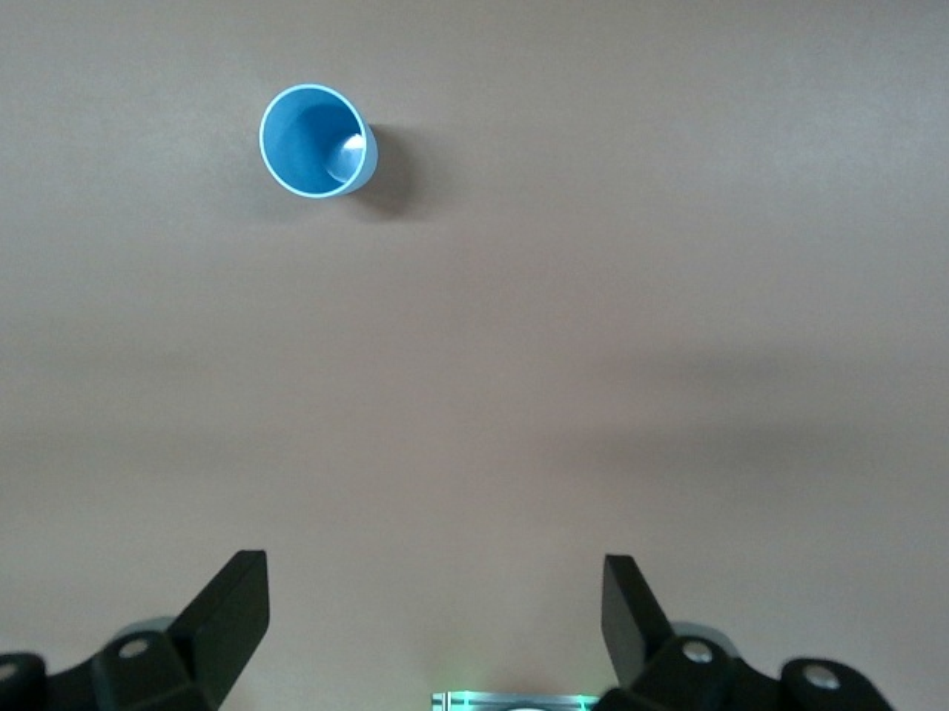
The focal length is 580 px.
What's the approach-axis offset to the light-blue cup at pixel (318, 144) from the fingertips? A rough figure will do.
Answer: The light-blue cup at pixel (318, 144): 0.37 m.
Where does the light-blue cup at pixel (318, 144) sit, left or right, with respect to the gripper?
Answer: Left, that's it.
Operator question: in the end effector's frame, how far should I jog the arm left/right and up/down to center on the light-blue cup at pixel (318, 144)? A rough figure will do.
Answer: Move 0.13 m left and 0.21 m up.
